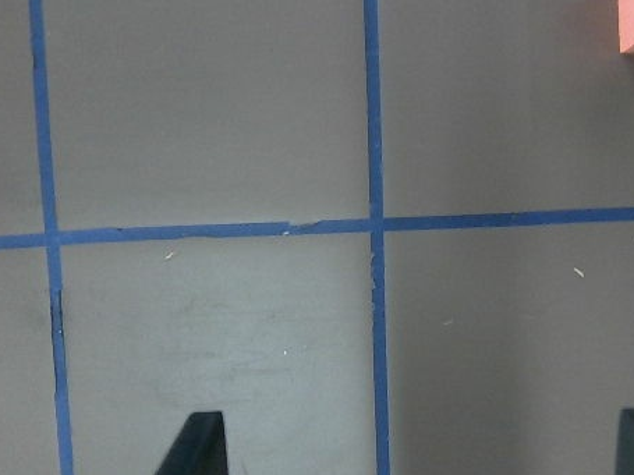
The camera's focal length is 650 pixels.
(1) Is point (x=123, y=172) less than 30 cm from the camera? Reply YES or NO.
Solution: NO
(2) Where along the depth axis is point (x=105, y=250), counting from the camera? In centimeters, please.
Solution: 49.7 cm
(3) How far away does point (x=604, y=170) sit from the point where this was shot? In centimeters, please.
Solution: 45.8 cm
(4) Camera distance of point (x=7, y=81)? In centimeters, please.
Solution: 49.8 cm
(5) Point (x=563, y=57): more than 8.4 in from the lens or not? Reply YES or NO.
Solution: YES
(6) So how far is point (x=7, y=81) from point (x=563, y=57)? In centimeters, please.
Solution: 40.1 cm
